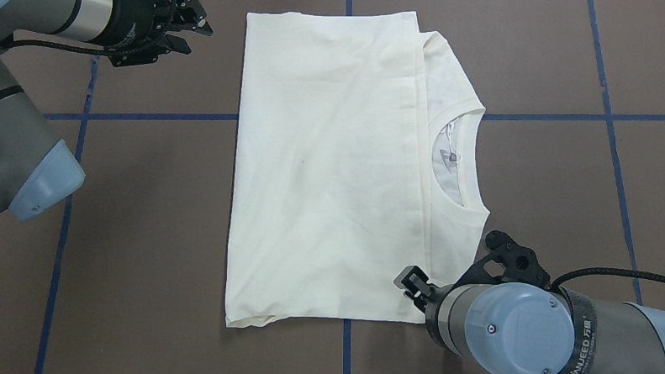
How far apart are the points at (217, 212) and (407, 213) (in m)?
0.273
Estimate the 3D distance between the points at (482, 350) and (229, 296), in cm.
40.8
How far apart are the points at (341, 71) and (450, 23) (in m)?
0.210
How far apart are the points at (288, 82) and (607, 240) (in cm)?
52.2
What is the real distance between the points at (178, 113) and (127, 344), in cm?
34.3
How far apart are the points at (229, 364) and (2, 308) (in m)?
0.319
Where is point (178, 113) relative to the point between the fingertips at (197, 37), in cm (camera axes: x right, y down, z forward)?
-6.6, 8.3, 13.3
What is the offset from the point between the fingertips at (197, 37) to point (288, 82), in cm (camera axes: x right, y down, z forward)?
10.2, 3.4, 13.8
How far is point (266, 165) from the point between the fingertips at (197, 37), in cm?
20.0
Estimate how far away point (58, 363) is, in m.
0.764
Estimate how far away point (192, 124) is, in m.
0.892
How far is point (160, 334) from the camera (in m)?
0.784
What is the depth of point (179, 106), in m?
0.900
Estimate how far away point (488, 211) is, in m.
0.841
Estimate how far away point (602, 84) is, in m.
0.927
